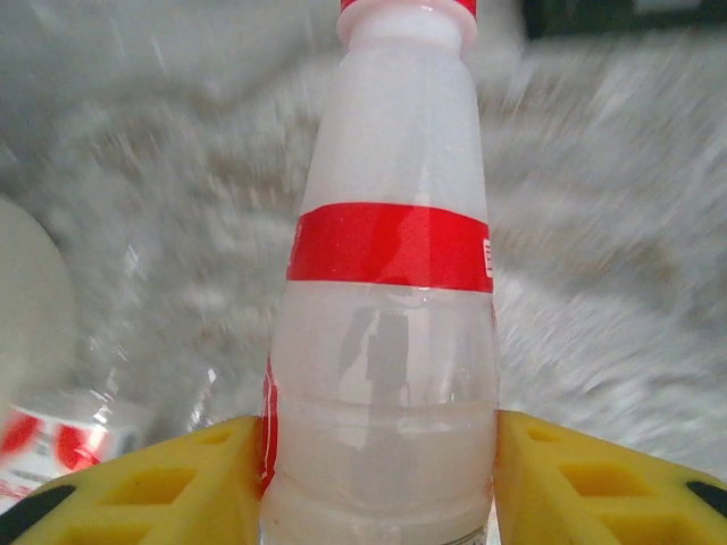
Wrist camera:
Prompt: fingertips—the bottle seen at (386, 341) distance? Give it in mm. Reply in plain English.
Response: approx 28 millimeters

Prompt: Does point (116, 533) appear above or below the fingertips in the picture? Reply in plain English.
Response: In the picture, point (116, 533) is below the fingertips.

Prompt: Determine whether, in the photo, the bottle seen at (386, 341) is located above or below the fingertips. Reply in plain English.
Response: In the photo, the bottle seen at (386, 341) is above the fingertips.

